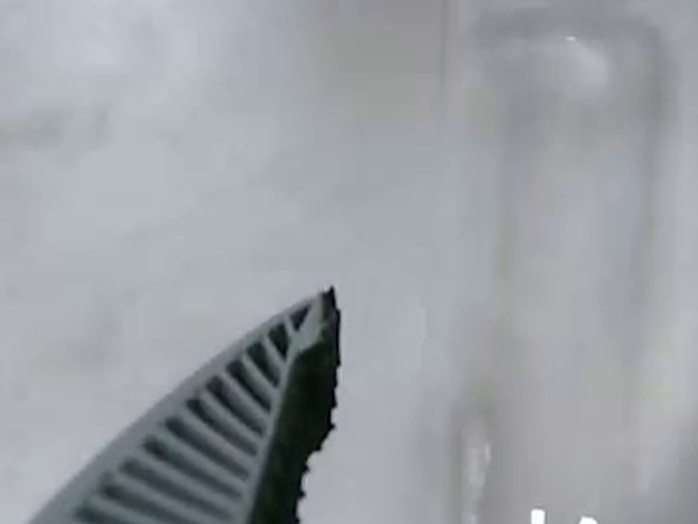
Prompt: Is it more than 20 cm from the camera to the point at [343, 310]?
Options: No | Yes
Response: No

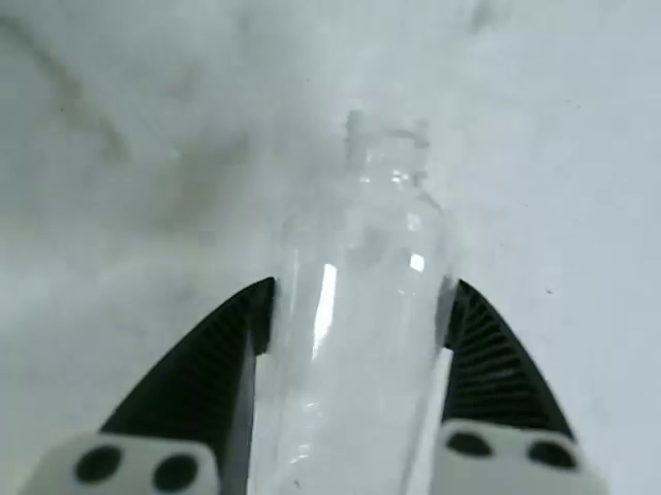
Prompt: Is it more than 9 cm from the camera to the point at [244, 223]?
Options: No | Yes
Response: Yes

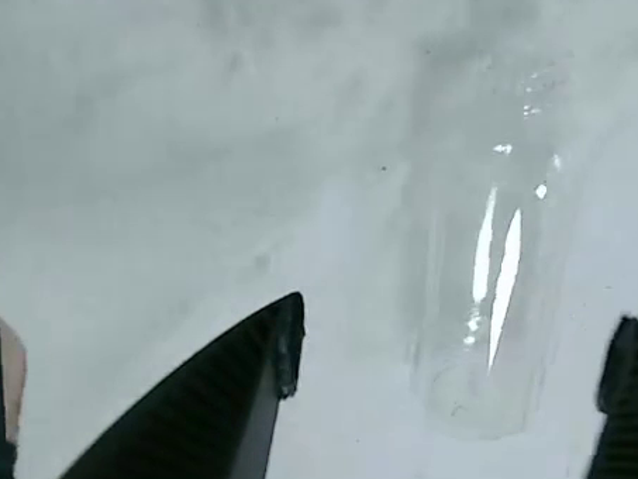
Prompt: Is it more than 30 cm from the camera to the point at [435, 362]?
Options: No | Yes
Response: No

